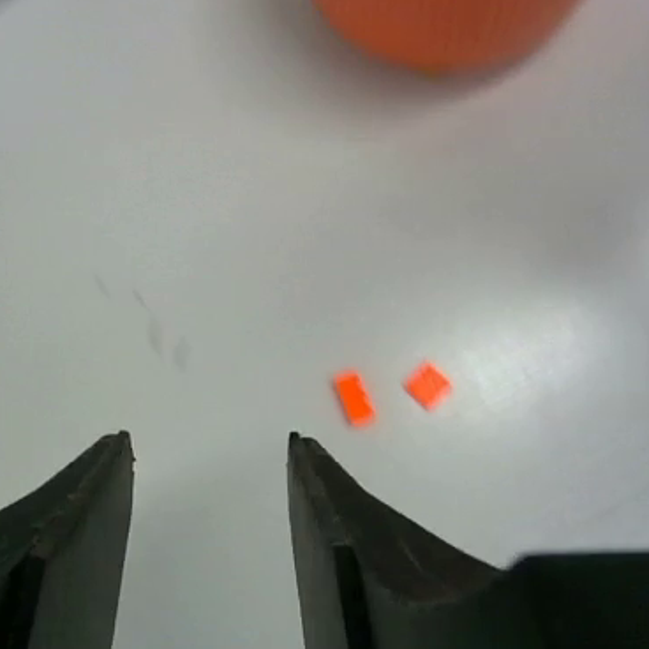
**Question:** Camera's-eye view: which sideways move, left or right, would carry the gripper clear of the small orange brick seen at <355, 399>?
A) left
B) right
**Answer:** A

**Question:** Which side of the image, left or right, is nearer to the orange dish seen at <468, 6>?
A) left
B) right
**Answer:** B

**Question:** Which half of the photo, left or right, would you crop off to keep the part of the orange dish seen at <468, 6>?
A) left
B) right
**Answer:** A

